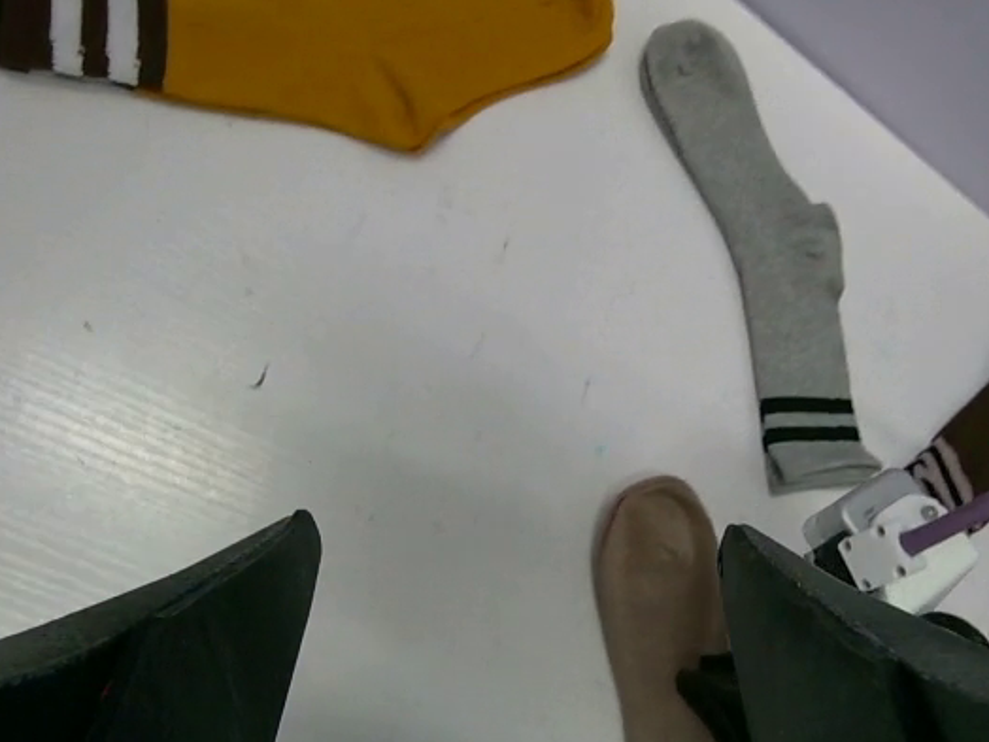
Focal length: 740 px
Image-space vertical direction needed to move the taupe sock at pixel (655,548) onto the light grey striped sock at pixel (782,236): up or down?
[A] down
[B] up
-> B
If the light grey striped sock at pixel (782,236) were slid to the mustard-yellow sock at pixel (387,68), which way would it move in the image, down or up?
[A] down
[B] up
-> B
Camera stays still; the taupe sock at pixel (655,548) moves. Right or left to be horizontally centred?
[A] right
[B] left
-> B
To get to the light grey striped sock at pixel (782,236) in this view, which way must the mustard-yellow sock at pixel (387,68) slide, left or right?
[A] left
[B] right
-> B
